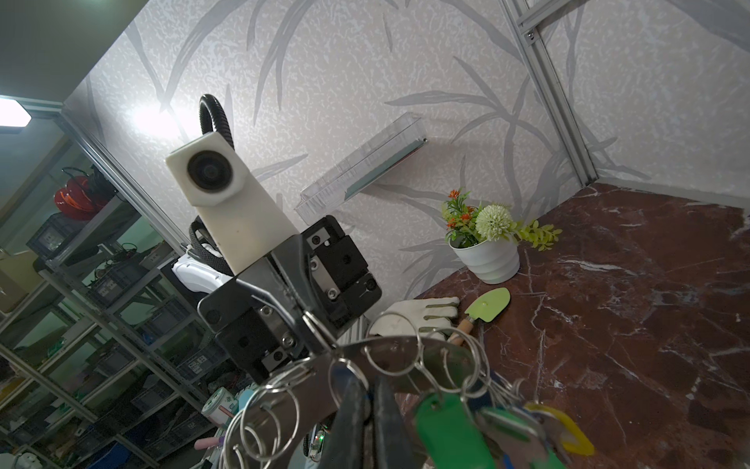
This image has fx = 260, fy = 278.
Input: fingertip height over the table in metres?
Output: I'd estimate 0.334m.
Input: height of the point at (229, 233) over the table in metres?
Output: It's 0.405m up.
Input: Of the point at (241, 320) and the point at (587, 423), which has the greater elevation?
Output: The point at (241, 320) is higher.
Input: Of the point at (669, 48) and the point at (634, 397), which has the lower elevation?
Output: The point at (634, 397) is lower.
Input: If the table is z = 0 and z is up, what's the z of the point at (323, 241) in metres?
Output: It's 0.362m up.
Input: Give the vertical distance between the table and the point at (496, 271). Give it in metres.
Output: It's 0.036m up.
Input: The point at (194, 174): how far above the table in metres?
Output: It's 0.438m up.
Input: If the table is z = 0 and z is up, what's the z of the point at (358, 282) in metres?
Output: It's 0.329m up.
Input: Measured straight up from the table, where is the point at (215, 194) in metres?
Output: It's 0.425m up.
